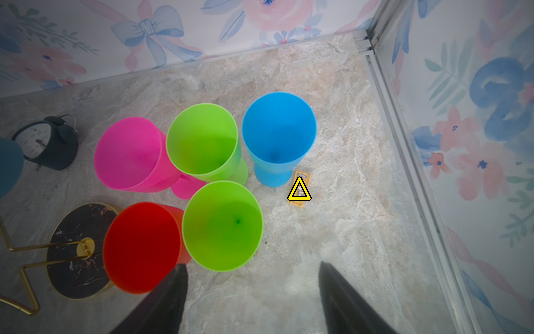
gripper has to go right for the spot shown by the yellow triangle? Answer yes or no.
Yes.
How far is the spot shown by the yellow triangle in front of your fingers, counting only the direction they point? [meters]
0.224
